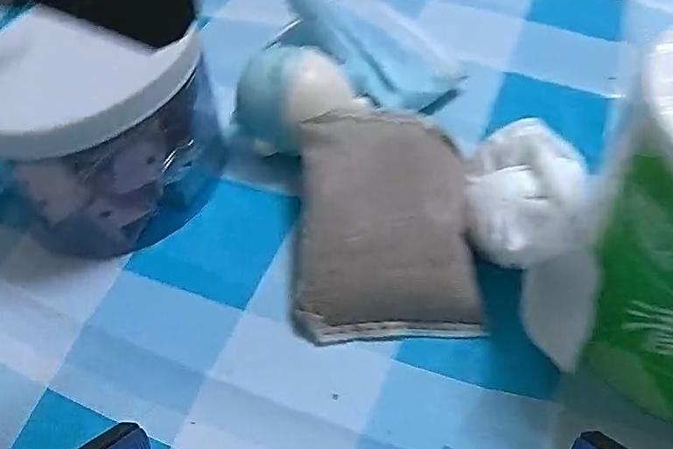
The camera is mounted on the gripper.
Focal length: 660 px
Query: Suppose the image is mirrored top-to-bottom; is the grey fabric pouch then positioned lower in it than the blue face mask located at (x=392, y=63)?
Result: no
Query: Sliding a ruler held flat across the picture from its top edge downward, which of the grey fabric pouch or the blue face mask does the ruler reach first?
Result: the blue face mask
